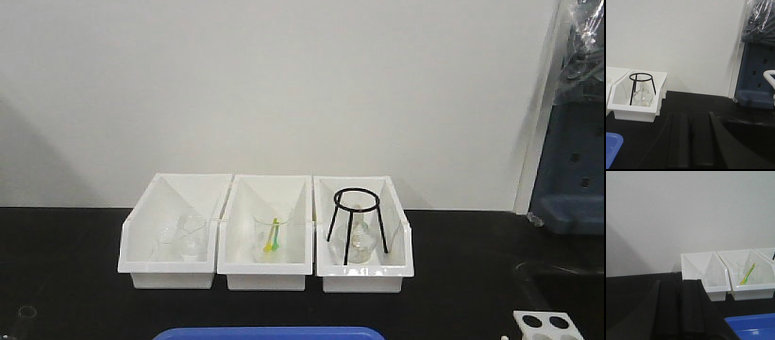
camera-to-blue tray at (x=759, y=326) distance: 48.2 centimetres
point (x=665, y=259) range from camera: 82.8 centimetres
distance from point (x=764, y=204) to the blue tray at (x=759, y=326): 51.8 centimetres
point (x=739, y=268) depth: 64.7 centimetres
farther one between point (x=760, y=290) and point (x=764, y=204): point (x=764, y=204)
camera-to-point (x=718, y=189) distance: 73.8 centimetres
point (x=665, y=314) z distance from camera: 8.3 centimetres
